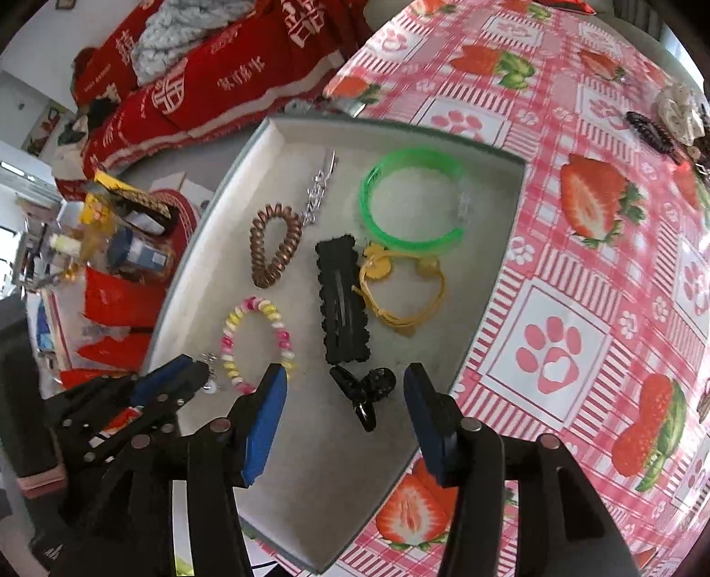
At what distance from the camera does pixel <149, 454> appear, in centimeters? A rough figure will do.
6
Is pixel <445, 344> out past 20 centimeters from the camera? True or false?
false
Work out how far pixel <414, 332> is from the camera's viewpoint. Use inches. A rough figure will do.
6
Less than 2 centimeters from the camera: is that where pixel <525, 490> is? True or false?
false
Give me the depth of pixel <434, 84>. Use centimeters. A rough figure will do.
21
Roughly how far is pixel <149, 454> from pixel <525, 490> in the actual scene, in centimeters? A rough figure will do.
11
